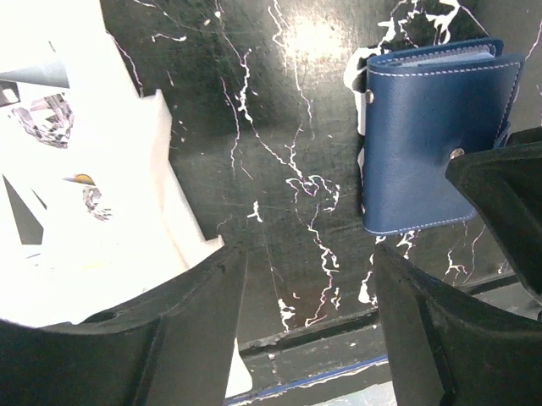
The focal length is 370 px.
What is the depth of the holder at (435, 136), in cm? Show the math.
Physical size ≈ 8.0 cm
Edge pixels: (364, 137), (507, 137)
Size in pixels = 507 - 364 = 143 px
Distance from the camera = focal length * physical size / size in pixels = 370 * 8.0 / 143 = 20.7 cm
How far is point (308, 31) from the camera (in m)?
0.160
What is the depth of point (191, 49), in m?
0.153
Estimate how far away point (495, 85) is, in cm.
17.8
